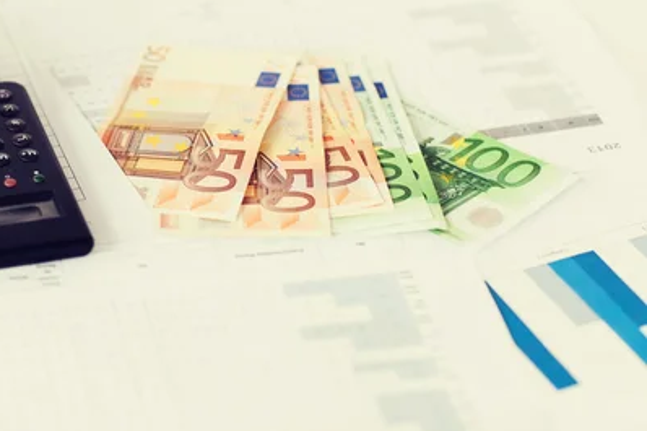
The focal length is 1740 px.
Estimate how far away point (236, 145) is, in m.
0.938
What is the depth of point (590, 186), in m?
0.928
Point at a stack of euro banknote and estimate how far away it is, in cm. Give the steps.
Location: (309, 150)
Edge pixels: (111, 117), (560, 192)
Size in pixels = √((560 - 111)² + (192 - 117)²) = 455 px
Real size ≈ 24.5 cm
Distance from the camera = focal length × real size / size in pixels = 1740 × 24.5 / 455 = 93.7 cm
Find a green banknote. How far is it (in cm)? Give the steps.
Location: (390, 166)
Edge pixels: (360, 62), (402, 231)
Size in pixels = √((402 - 360)² + (231 - 62)²) = 174 px
Real size ≈ 9.2 cm
Distance from the camera = focal length × real size / size in pixels = 1740 × 9.2 / 174 = 92.0 cm
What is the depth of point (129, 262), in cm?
86.8
